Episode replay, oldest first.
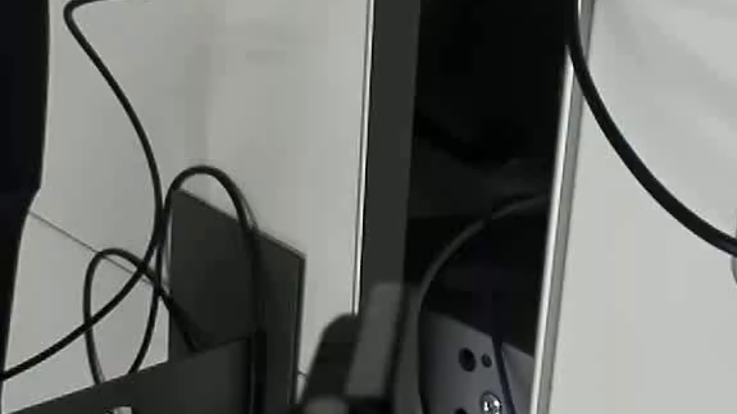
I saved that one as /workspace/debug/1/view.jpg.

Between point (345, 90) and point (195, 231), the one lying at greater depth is point (195, 231).
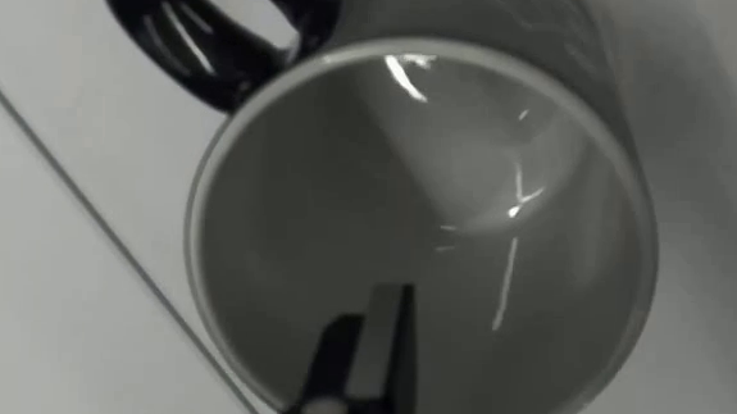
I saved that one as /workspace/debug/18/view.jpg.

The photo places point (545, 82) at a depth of 15.0 centimetres.
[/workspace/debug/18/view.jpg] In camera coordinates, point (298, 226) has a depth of 21.0 centimetres.
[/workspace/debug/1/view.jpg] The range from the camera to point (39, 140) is 67.8 centimetres.
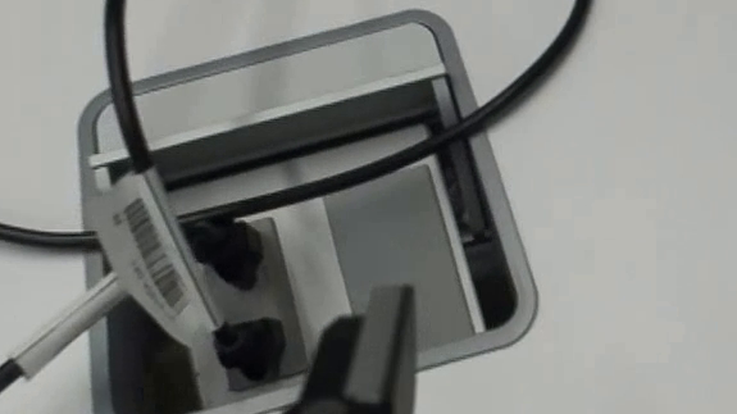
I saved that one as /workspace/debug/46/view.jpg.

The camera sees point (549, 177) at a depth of 35.7 centimetres.
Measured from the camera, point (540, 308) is 33.2 centimetres away.
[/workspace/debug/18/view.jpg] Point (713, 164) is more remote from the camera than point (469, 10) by 8.5 centimetres.
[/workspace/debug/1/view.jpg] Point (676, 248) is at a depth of 46.0 centimetres.
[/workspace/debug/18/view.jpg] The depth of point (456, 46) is 15.1 centimetres.
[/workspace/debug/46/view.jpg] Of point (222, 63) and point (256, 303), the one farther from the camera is point (222, 63).
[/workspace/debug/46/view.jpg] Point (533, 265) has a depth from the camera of 34.0 centimetres.
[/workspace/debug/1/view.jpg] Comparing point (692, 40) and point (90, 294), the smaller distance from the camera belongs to point (692, 40).
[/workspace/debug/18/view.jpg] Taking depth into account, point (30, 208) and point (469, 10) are 17.3 centimetres apart.
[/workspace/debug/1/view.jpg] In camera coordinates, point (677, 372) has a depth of 47.0 centimetres.
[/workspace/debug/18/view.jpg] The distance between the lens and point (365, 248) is 23.4 centimetres.
